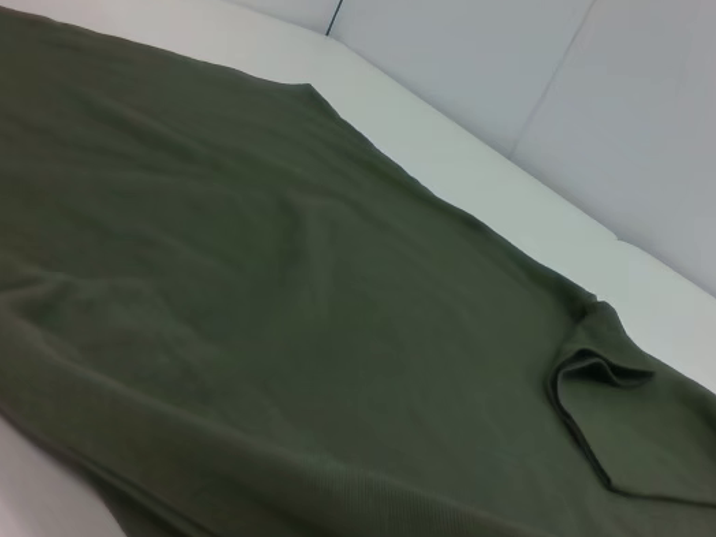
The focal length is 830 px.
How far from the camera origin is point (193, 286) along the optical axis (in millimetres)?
403

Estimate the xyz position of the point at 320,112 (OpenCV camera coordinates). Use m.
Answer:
(-0.037, -0.153, 0.815)

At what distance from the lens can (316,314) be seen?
1.421ft

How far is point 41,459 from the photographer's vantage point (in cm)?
27.2

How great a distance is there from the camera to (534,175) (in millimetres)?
1060

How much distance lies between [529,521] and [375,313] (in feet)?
0.502

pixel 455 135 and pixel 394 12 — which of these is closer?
pixel 455 135

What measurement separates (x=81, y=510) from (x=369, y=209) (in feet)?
1.288

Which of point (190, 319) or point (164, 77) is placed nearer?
point (190, 319)

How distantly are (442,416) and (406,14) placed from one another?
91.4cm

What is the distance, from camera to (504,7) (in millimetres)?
1096

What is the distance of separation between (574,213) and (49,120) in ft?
2.074

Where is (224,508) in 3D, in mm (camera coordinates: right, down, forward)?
(-44, 79, 278)

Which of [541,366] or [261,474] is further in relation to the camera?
[541,366]

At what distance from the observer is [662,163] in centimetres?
95.2

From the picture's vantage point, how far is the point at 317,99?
84.1cm

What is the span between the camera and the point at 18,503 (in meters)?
0.254

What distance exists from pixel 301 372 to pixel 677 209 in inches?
27.30

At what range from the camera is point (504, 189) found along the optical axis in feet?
2.988

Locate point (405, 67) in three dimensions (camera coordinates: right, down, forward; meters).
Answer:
(0.068, -0.291, 1.200)

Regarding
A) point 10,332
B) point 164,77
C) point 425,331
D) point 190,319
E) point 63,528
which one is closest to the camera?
point 63,528

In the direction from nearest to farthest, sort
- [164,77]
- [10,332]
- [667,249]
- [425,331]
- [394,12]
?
[10,332]
[425,331]
[164,77]
[667,249]
[394,12]

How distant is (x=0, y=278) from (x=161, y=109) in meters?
0.302
